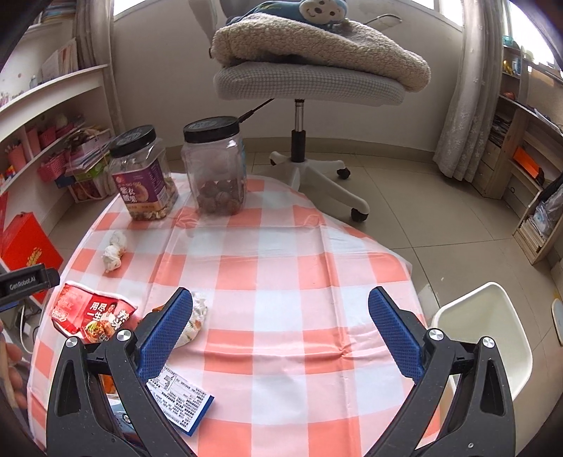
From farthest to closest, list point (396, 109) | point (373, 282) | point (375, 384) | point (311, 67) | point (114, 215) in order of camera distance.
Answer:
1. point (396, 109)
2. point (114, 215)
3. point (311, 67)
4. point (373, 282)
5. point (375, 384)

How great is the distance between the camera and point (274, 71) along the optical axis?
327 millimetres

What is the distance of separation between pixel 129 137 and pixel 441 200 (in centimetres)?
124.9

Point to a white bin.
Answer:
[490, 332]

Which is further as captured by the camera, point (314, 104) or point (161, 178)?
point (314, 104)

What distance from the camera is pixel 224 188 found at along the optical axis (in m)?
0.358

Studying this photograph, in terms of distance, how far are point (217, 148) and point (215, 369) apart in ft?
0.978

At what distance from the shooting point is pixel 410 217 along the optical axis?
2.603 ft

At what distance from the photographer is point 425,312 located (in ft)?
1.611

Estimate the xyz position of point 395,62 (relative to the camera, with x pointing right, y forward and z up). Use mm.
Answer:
(263, 334, 388)

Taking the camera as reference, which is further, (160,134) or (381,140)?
(381,140)

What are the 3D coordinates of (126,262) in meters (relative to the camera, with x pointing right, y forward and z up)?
(-0.263, 0.297, -0.054)

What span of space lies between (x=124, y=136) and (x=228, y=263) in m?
0.299

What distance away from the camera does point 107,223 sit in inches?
14.55

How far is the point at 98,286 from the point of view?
25.6 cm

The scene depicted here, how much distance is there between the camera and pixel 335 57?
0.334 meters

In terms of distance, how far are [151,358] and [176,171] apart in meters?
1.214

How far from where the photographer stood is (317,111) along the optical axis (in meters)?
1.065
